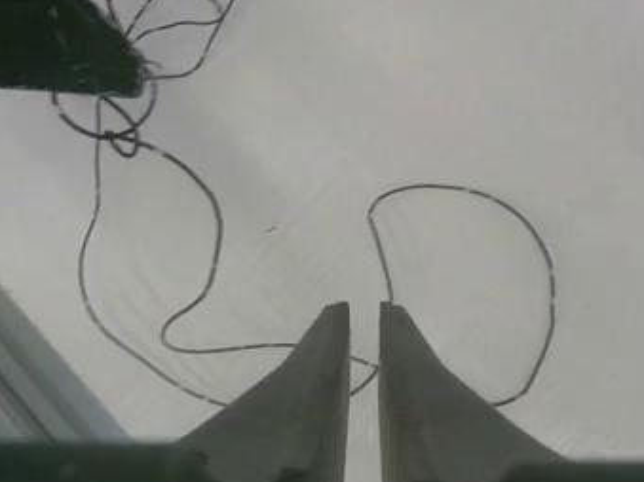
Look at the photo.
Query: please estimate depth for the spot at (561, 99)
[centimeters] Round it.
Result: 36 centimeters
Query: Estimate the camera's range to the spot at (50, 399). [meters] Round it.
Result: 0.37 meters
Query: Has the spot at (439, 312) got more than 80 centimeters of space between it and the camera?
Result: no
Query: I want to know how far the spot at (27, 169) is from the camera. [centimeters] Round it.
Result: 41 centimeters
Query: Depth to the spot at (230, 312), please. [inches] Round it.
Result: 14 inches
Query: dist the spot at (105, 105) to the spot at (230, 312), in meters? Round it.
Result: 0.14 meters
